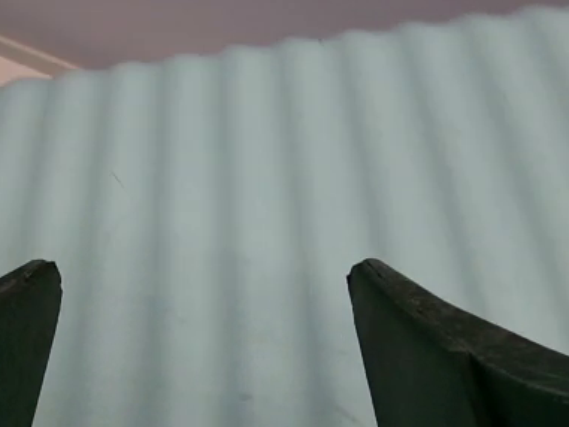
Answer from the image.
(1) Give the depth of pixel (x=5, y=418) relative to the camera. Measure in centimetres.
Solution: About 11.3 cm.
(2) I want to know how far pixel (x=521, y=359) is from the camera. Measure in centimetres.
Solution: About 8.8 cm.
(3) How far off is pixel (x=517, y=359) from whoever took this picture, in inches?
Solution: About 3.4 in.
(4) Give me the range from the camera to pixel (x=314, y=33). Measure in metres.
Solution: About 0.604 m.
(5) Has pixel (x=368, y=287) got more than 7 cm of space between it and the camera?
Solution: Yes.
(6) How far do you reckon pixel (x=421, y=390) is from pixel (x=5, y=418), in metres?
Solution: About 0.082 m.
